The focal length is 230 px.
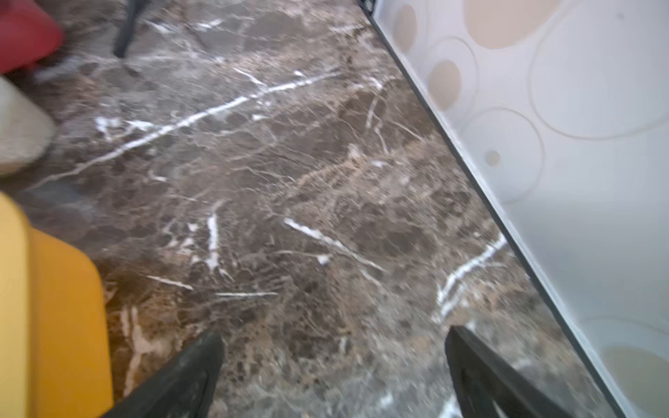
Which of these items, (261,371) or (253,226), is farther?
(253,226)

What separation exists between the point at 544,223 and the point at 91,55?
0.470 metres

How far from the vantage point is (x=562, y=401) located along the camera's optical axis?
0.165 meters

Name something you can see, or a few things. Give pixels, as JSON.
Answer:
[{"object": "yellow tray", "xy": [54, 308]}]

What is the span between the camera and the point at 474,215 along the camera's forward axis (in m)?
0.214

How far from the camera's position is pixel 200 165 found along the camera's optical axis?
19.4cm

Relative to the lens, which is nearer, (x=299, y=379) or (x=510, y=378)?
(x=510, y=378)

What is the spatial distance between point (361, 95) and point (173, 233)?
0.214 m

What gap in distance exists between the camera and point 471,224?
0.690 feet

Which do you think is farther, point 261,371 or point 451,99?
point 451,99

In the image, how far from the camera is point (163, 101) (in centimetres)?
21.3

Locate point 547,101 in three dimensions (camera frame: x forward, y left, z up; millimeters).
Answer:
(212, -195, 89)

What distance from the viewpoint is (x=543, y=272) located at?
0.784 ft

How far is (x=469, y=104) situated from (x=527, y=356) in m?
0.245

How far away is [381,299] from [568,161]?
0.205 metres

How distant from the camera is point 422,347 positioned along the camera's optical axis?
165 millimetres

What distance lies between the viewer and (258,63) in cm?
25.0

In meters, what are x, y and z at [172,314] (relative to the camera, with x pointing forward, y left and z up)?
(0.151, 0.103, -0.064)
